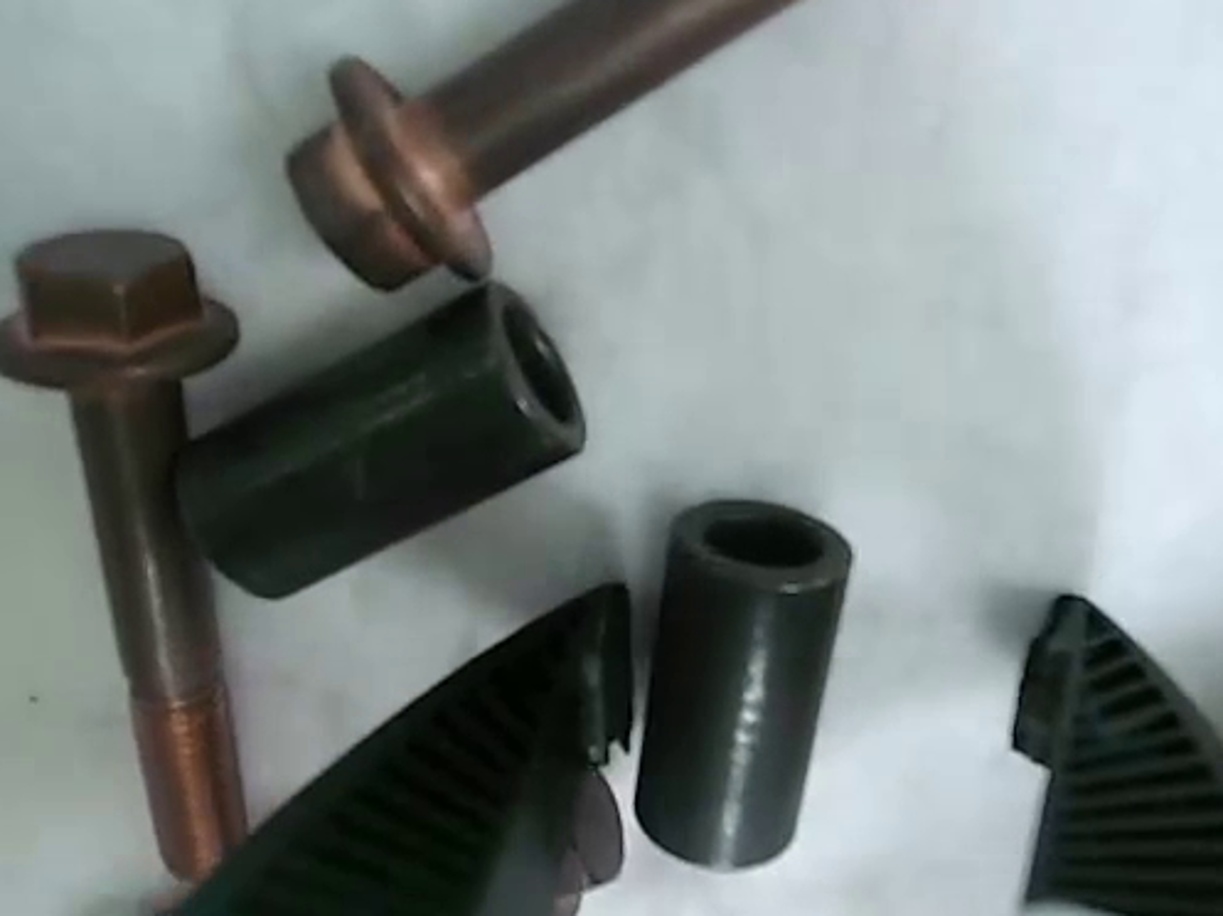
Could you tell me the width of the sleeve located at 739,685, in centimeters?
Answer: About 1.7 cm.
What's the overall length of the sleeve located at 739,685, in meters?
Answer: Around 0.036 m, longest side.
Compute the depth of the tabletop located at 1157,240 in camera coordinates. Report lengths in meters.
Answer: It's 0.101 m away.
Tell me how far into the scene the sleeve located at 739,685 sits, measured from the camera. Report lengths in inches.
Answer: About 4.1 in.
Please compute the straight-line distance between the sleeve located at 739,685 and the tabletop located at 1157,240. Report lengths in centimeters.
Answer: Somewhere around 5.6 cm.
